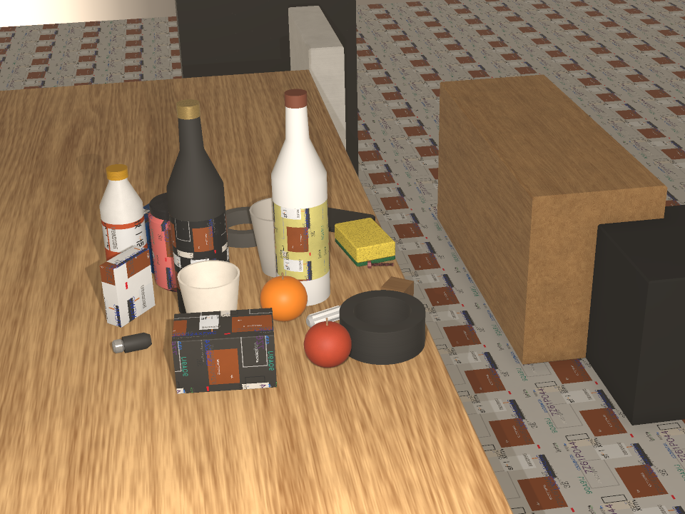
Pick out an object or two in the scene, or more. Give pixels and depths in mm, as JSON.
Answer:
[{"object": "plug", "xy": [132, 343], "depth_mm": 1431}]

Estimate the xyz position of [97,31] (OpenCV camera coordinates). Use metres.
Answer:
(-1.262, -1.163, 5.637)

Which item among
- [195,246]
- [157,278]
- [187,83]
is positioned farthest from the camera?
[187,83]

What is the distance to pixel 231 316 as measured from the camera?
1369 mm

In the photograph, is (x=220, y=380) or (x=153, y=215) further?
(x=153, y=215)

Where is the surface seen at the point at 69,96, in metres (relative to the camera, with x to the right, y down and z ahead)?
(-0.599, -0.351, 2.401)

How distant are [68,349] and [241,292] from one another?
263mm

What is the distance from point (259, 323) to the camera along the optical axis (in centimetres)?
135.2

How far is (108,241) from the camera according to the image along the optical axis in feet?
5.12

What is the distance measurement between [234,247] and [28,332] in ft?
1.18

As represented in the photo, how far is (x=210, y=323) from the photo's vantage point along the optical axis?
1.36 meters

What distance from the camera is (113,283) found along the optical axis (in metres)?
1.47

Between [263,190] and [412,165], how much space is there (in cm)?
203.9

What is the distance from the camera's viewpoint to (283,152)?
1466 mm

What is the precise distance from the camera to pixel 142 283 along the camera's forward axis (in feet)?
4.98

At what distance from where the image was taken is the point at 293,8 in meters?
3.18

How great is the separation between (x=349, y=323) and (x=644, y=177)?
56.08 inches

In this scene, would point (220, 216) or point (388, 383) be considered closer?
point (388, 383)
